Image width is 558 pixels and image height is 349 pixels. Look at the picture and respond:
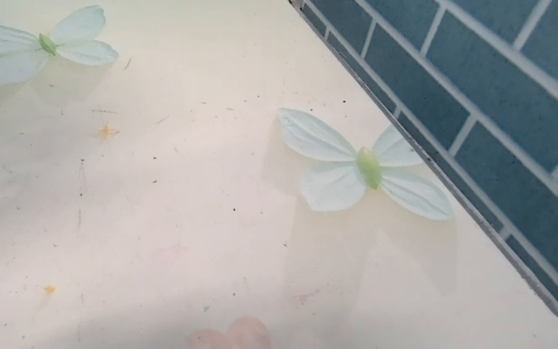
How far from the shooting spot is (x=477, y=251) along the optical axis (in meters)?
0.240

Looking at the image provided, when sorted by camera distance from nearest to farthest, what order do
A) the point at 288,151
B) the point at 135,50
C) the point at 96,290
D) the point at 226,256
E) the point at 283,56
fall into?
the point at 96,290 → the point at 226,256 → the point at 288,151 → the point at 135,50 → the point at 283,56

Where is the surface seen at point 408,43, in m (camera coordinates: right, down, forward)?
(0.100, -0.098, 0.366)

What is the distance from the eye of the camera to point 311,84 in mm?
315

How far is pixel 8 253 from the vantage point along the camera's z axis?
0.576 feet

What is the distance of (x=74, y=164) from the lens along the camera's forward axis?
220 mm

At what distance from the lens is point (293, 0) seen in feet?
1.532

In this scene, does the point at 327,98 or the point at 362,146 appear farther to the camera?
the point at 327,98

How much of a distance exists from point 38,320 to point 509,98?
0.295 meters

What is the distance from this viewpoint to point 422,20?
350mm

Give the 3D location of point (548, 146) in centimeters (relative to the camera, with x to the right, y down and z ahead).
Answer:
(15.2, -1.4, 27.2)

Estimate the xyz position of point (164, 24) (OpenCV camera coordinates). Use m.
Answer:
(-0.097, -0.117, 0.339)

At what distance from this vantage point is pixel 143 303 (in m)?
0.177

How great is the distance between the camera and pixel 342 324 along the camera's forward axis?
19.4 cm

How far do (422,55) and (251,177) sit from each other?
18.9 cm

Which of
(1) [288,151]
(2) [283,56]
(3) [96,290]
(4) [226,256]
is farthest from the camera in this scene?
(2) [283,56]

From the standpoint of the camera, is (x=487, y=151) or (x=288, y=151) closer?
(x=288, y=151)

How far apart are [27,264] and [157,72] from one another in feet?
0.534

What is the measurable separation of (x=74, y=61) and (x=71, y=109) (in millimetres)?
53

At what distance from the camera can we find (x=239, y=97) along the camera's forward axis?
29.1 cm

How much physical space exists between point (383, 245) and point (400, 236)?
1.3cm

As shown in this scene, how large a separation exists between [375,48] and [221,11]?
142 millimetres

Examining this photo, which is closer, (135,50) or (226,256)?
(226,256)
